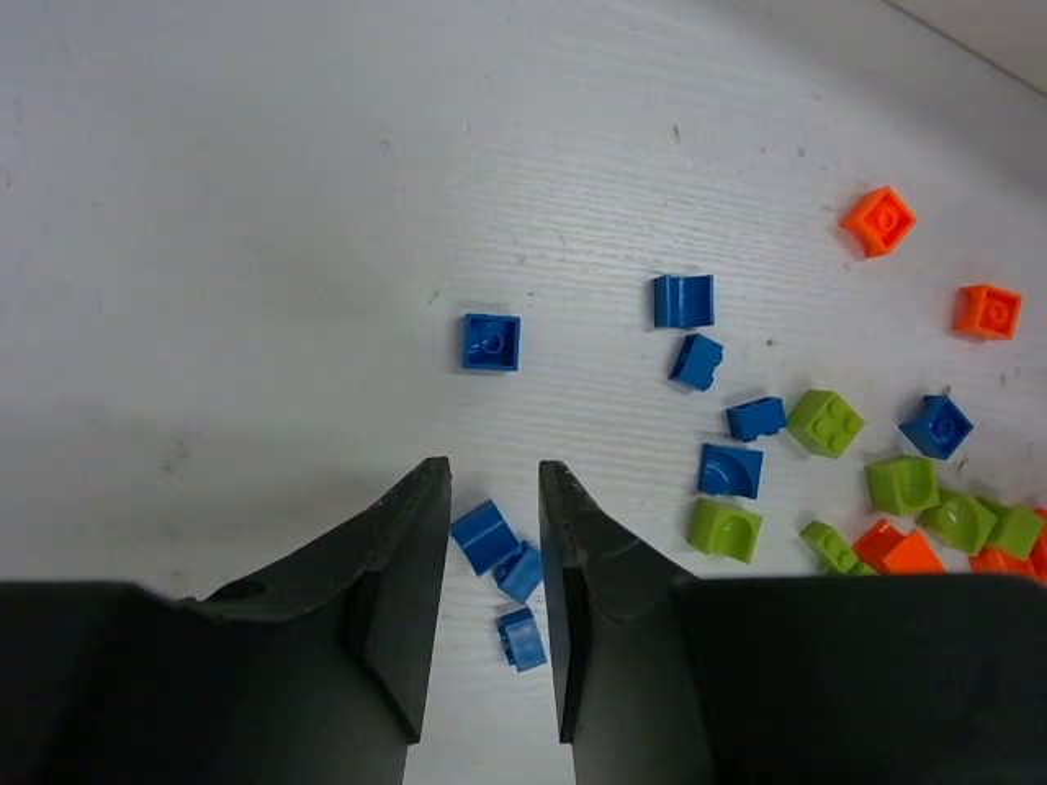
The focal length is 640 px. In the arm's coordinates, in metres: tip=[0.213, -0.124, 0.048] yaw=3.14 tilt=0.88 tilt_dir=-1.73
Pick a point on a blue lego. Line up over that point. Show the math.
Blue lego: at (939, 429)
Spot straight below the gripper: (480, 452)
Offset right in the picture: about 0.154 m
Offset up in the picture: about 0.004 m
Picture right, in the arm's axes = (cos(yaw), sin(yaw)) = (cos(3.14), sin(3.14)) = (-1.000, 0.002)
Picture up, in the arm's axes = (-sin(yaw), cos(yaw)) = (-0.002, -1.000)
Move = offset right * picture right + offset up * picture up = 0.154 * (-1.000, 0.002) + 0.004 * (-0.002, -1.000) = (-0.154, -0.004) m
Target = tip + move = (0.213, -0.124) + (-0.154, -0.004) = (0.059, -0.128) m
Distance to move = sqrt((-0.154)^2 + (-0.004)^2) = 0.154 m
Lined up before moving (within 0.02 m)? 0.154 >= 0.02, so no
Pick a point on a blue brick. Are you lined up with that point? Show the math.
Blue brick: at (681, 295)
Spot straight below the gripper: (480, 452)
Offset right in the picture: about 0.062 m
Offset up in the picture: about 0.048 m
Picture right, in the arm's axes = (cos(yaw), sin(yaw)) = (cos(3.14), sin(3.14)) = (-1.000, 0.002)
Picture up, in the arm's axes = (-sin(yaw), cos(yaw)) = (-0.002, -1.000)
Move = offset right * picture right + offset up * picture up = 0.062 * (-1.000, 0.002) + 0.048 * (-0.002, -1.000) = (-0.062, -0.048) m
Target = tip + move = (0.213, -0.124) + (-0.062, -0.048) = (0.151, -0.172) m
Distance to move = sqrt((-0.062)^2 + (-0.048)^2) = 0.078 m
Lined up (within 0.02 m)? 0.078 >= 0.02, so no
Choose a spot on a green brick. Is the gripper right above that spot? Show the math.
Green brick: at (823, 424)
Spot straight below the gripper: (480, 452)
Offset right in the picture: about 0.107 m
Offset up in the picture: about 0.007 m
Picture right, in the arm's axes = (cos(yaw), sin(yaw)) = (cos(3.14), sin(3.14)) = (-1.000, 0.002)
Picture up, in the arm's axes = (-sin(yaw), cos(yaw)) = (-0.002, -1.000)
Move = offset right * picture right + offset up * picture up = 0.107 * (-1.000, 0.002) + 0.007 * (-0.002, -1.000) = (-0.107, -0.007) m
Target = tip + move = (0.213, -0.124) + (-0.107, -0.007) = (0.106, -0.131) m
Distance to move = sqrt((-0.107)^2 + (-0.007)^2) = 0.107 m
Lined up (within 0.02 m)? 0.107 >= 0.02, so no
